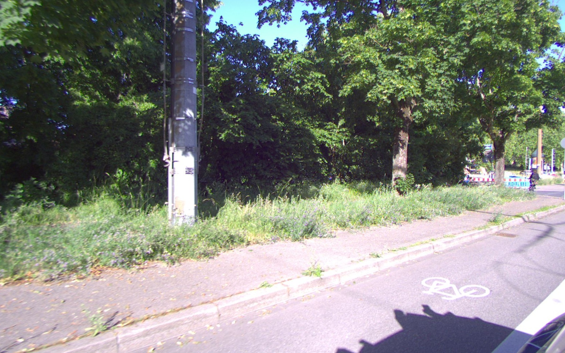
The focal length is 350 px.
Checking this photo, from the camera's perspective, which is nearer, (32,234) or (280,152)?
(32,234)

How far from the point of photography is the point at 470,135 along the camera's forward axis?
2978 cm

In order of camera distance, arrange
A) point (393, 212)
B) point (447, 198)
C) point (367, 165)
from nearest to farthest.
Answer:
point (393, 212) < point (447, 198) < point (367, 165)

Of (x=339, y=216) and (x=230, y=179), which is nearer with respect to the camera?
(x=339, y=216)

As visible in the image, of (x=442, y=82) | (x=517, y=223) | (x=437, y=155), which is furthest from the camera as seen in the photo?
(x=437, y=155)

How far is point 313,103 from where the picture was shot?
54.3 feet

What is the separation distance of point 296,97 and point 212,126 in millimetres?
6686

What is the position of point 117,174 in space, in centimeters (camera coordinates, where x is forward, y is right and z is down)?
(1096, -536, -7)

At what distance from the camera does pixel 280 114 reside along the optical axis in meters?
13.7

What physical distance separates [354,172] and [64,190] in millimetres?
12627

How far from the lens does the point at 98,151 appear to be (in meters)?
11.0

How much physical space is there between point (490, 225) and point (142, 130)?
33.6 feet

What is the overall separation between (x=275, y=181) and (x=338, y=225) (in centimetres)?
679

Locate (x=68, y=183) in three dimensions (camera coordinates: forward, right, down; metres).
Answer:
(10.86, -6.95, 0.22)

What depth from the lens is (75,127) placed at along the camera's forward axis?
11.4 metres

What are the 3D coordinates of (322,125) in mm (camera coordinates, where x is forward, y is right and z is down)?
(17579, 1976, -2441)

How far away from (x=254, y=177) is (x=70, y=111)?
6962 mm

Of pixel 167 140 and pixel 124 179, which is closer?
pixel 167 140

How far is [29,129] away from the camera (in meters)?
10.0

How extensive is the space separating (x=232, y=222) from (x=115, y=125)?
6.95 m

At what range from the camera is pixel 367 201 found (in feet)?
33.5

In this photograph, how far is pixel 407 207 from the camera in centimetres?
1004

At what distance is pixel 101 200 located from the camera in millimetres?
8295
